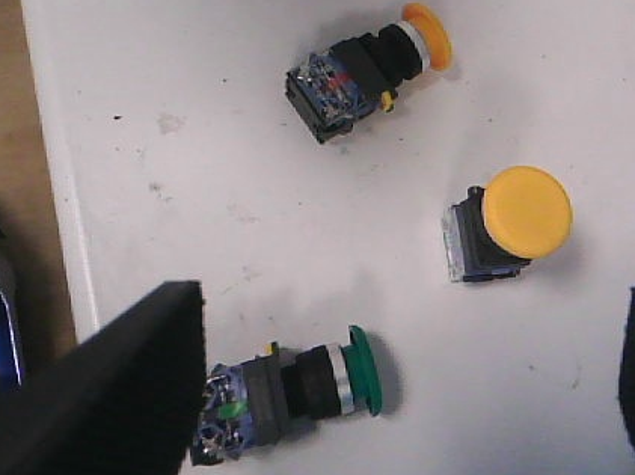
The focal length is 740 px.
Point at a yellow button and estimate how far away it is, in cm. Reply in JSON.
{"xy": [528, 213], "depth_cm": 29.8}
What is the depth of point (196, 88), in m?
0.353
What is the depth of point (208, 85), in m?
0.354
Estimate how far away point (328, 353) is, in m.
0.308
